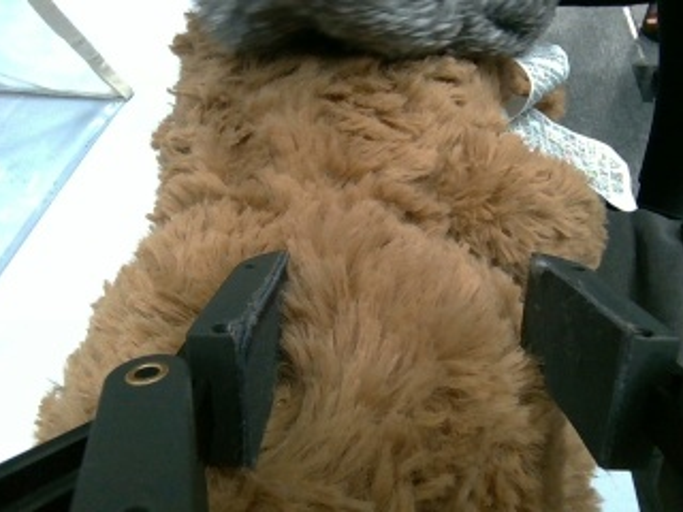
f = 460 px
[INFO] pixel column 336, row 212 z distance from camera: 111 millimeters
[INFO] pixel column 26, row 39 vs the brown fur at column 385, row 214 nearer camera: the brown fur at column 385, row 214
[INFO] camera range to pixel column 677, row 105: 403 millimeters
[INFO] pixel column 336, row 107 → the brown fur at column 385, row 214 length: 45 millimeters
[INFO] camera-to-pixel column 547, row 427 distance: 87 millimeters
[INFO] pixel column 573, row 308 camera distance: 80 millimeters
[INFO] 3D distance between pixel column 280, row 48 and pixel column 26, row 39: 345 millimeters
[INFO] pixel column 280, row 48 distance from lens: 155 millimeters
